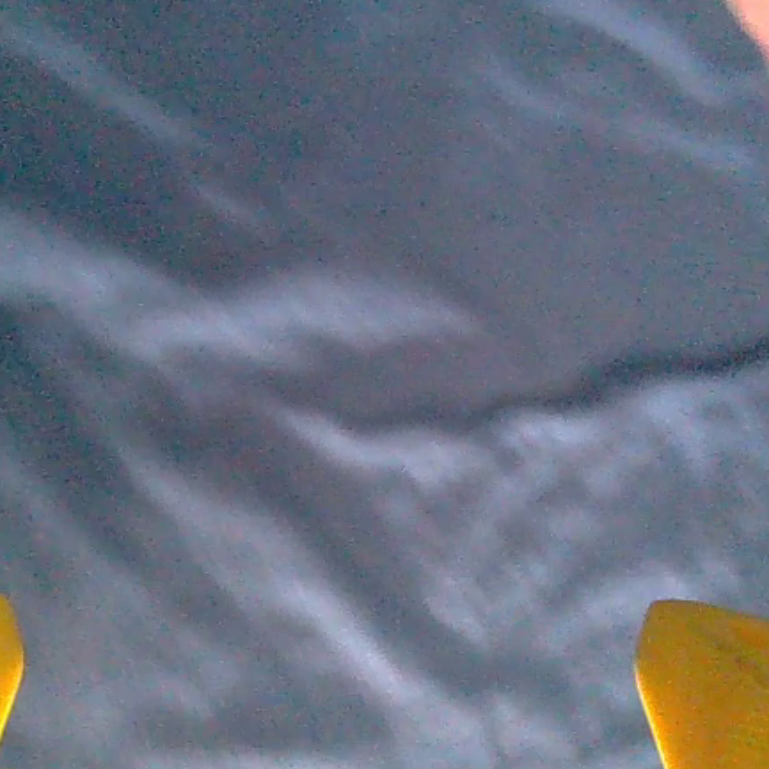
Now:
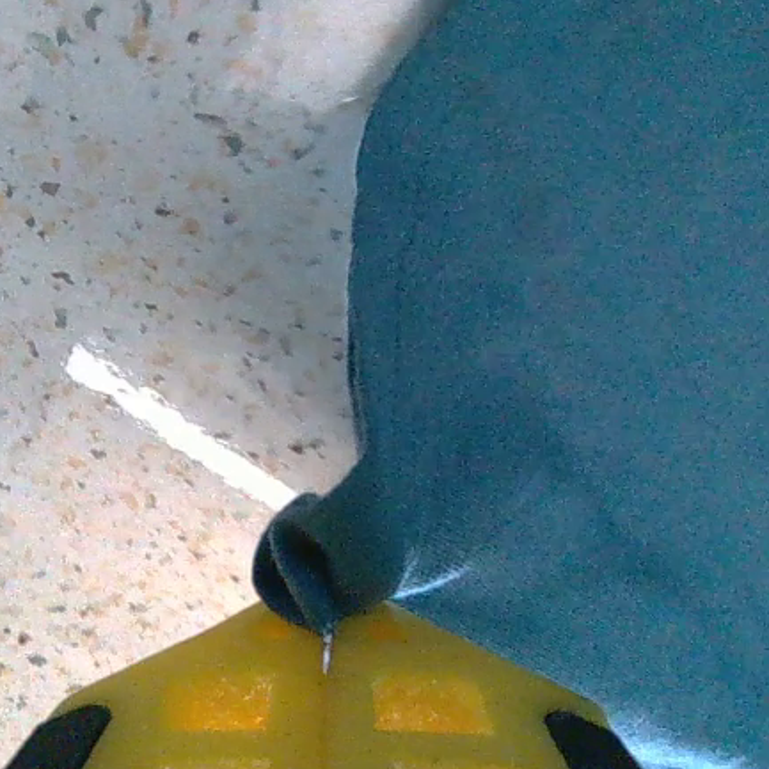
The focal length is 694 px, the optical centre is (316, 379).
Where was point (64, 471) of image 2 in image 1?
out of view
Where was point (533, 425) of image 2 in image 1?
out of view
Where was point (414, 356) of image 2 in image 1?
out of view
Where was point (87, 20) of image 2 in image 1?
out of view
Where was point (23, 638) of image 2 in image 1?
out of view
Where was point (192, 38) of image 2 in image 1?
out of view
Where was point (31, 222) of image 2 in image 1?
out of view
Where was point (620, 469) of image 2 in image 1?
out of view
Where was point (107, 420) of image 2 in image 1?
out of view
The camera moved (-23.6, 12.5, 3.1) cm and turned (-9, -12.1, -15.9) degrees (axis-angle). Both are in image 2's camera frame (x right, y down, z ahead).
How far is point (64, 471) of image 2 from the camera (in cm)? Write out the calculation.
Same point in image 1: out of view, so can't triangulate
Depth by eye ≈ 12.7 cm
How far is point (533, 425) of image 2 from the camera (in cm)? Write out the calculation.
Same point in image 1: out of view, so can't triangulate
Depth by eye ≈ 13.6 cm
